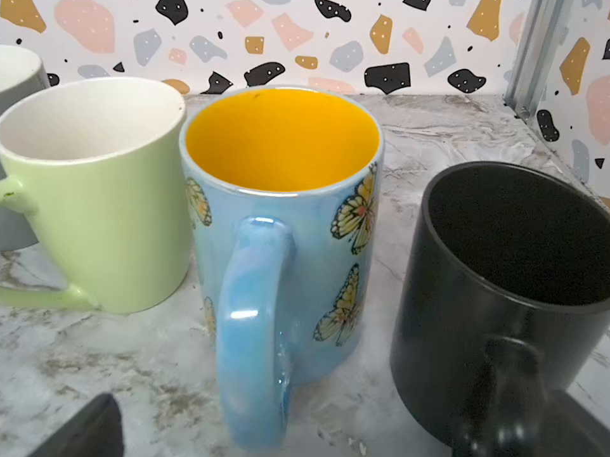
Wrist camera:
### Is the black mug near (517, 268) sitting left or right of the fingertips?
Right

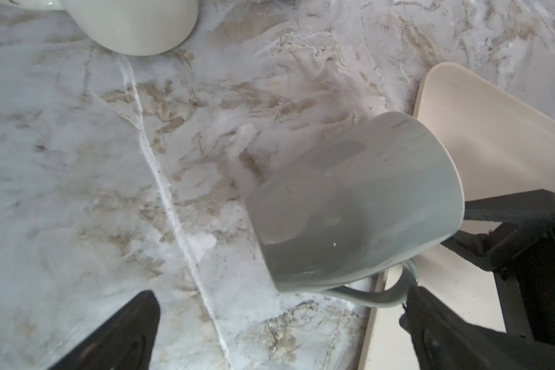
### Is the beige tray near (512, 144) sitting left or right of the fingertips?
Right

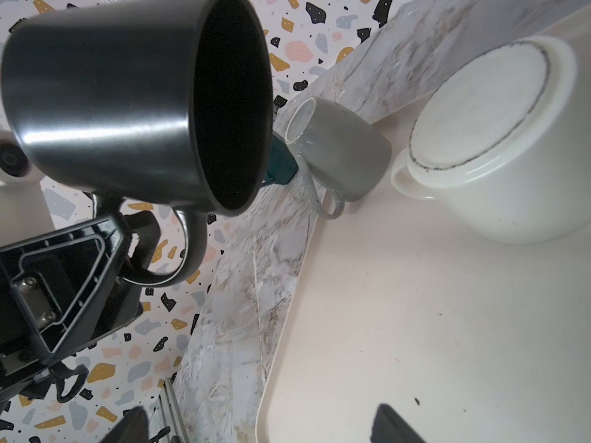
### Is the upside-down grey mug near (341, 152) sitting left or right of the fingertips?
Right

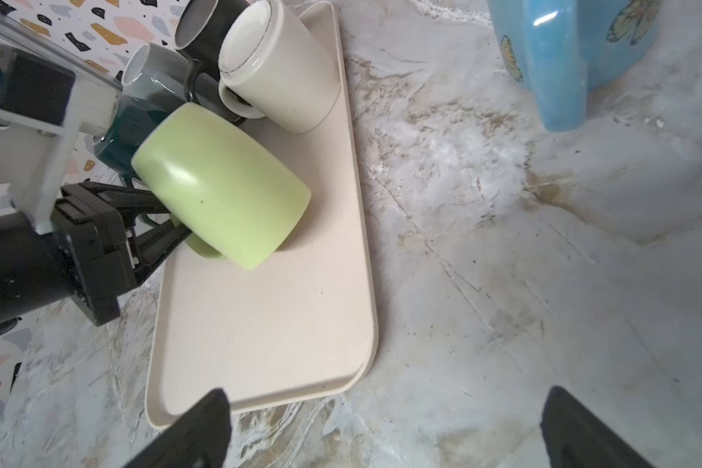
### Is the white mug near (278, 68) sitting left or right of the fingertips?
Left

